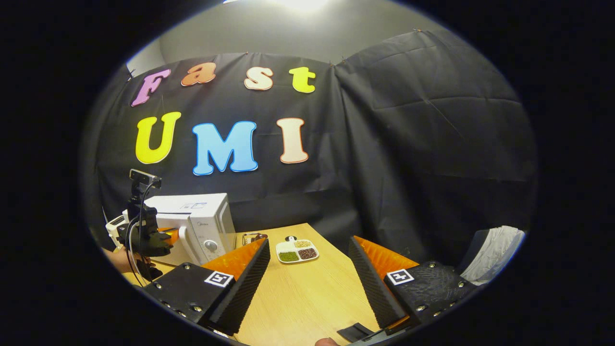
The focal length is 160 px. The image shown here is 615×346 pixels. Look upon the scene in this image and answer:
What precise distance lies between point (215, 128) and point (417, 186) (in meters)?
1.05

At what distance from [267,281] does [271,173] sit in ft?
1.97

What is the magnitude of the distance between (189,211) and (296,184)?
591 mm

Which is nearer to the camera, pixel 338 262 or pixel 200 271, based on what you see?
pixel 200 271

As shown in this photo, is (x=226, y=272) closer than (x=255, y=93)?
Yes

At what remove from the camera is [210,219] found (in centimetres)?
36.1

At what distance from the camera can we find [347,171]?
2.972 ft

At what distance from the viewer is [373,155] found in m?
0.76

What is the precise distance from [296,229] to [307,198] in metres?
0.22

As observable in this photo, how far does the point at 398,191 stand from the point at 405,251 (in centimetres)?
36.2

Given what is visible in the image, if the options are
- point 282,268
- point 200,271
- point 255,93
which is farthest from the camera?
point 255,93

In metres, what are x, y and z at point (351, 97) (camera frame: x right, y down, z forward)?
(0.279, -0.571, 0.838)

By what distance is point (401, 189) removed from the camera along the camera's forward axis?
641mm

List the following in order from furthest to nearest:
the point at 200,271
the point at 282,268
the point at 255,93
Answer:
the point at 255,93, the point at 282,268, the point at 200,271

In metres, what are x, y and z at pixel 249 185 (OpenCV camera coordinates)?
(-0.311, 0.052, 0.764)

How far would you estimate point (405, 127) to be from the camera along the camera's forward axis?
572mm

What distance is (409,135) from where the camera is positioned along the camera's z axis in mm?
564

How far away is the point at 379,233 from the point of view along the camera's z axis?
28.05 inches

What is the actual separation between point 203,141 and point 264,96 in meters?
0.45

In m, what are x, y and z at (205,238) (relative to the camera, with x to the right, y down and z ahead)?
(-0.309, 0.210, 0.351)

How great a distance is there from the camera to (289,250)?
556mm

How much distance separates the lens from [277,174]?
82.4cm

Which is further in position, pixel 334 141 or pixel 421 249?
pixel 334 141
